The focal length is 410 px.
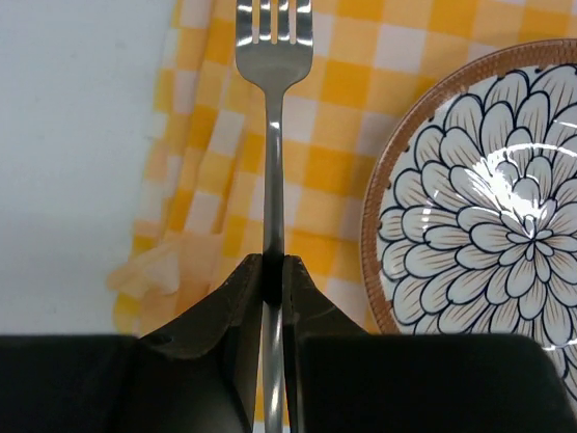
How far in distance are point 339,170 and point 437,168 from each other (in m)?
0.054

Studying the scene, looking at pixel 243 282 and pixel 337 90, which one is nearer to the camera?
pixel 243 282

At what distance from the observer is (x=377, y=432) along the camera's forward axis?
29mm

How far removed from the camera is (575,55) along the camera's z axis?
0.201 m

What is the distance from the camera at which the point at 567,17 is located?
0.222 meters

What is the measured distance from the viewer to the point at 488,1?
0.733 feet

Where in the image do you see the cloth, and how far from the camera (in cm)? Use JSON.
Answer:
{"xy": [346, 77], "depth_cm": 22.7}

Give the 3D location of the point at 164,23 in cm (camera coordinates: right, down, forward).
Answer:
(-7.6, -11.8, 24.9)

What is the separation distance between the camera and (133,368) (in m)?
0.034

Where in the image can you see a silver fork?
(271,117)

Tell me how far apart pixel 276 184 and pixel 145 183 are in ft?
0.434

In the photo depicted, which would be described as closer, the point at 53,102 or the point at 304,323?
the point at 304,323

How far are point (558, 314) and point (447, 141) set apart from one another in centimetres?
11.7

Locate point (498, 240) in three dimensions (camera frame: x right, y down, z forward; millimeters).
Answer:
(119, 13, 226)

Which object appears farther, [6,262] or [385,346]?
[6,262]

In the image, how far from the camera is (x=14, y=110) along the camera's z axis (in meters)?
0.253

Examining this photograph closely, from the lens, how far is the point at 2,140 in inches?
9.97

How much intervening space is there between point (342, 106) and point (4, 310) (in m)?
0.240

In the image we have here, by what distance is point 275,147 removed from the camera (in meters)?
0.143
